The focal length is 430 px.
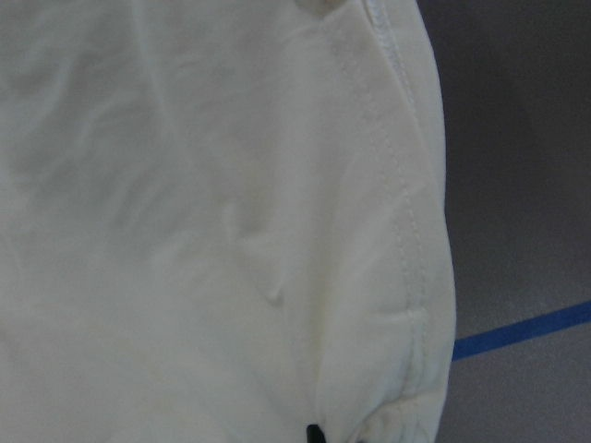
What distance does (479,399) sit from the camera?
0.215m

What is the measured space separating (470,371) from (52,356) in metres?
0.208

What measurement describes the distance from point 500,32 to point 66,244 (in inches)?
8.55

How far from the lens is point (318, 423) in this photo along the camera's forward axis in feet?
0.461

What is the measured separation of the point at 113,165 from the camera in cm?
19.8

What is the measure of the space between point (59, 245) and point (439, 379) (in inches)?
6.96

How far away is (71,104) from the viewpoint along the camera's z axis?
0.195 m

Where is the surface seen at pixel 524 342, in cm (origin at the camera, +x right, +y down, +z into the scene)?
(11.1, 6.0, 20.8)

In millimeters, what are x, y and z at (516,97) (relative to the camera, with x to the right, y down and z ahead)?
(95, -53, 185)

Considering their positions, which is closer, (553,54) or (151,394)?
(553,54)

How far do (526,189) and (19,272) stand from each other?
0.239 meters

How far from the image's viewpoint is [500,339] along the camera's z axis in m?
0.209

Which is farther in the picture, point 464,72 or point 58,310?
point 58,310

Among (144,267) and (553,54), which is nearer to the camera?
(553,54)

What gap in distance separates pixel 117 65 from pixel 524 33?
17.7 centimetres

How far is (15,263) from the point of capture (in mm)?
201

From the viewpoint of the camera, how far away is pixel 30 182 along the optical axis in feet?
0.656

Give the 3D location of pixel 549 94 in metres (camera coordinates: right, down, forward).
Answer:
(0.109, -0.054, 0.184)

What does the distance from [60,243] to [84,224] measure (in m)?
0.015

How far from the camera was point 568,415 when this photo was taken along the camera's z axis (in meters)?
0.213

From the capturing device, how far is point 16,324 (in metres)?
0.204
